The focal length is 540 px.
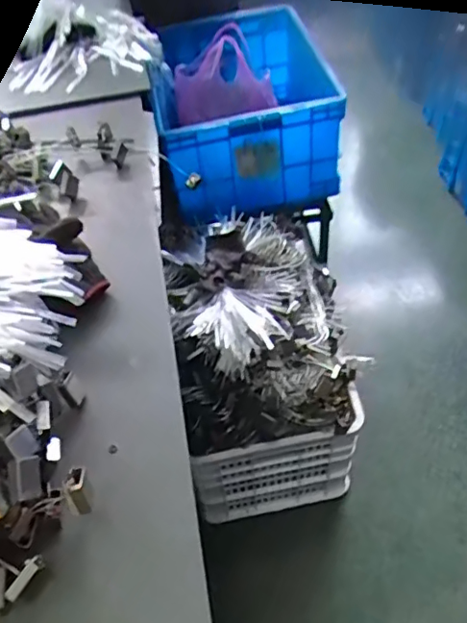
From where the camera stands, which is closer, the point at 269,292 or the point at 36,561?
the point at 36,561

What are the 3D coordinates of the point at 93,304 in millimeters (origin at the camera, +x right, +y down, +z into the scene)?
(-181, -9, 703)

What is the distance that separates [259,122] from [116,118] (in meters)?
0.28

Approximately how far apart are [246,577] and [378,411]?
0.47m

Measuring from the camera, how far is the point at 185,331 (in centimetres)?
90.3

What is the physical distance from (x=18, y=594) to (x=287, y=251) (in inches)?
29.88

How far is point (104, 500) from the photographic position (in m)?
0.52

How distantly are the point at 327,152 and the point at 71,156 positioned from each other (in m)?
0.54

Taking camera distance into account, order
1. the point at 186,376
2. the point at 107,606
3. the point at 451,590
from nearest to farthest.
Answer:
the point at 107,606 → the point at 186,376 → the point at 451,590

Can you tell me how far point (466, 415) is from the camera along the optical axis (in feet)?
4.20

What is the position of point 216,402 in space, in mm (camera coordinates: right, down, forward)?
(-30, 164, 978)

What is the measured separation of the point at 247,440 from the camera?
3.338 feet

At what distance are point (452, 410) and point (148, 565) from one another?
0.99 meters

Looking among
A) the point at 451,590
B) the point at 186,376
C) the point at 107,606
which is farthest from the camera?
the point at 451,590

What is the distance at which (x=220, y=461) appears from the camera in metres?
1.03

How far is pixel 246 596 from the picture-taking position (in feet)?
3.60

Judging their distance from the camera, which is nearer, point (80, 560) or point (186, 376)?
point (80, 560)

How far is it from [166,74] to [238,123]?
25.4 centimetres

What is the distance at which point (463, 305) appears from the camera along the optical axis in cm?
148.1

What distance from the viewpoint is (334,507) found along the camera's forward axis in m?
1.20

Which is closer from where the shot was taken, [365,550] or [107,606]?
[107,606]

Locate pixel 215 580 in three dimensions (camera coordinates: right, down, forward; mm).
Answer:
(-36, 551, 1106)

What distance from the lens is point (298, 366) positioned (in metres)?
1.00
